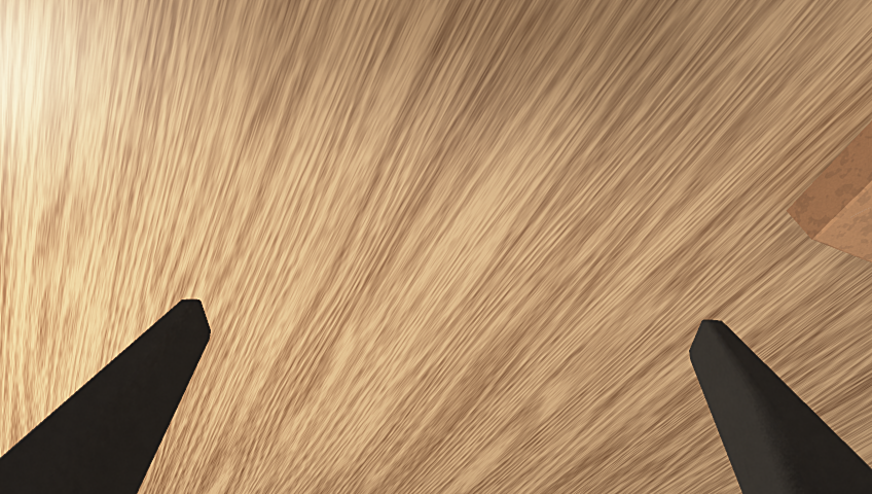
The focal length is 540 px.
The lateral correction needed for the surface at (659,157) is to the right.
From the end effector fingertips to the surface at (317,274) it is 14.9 cm.
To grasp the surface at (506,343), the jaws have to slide right.
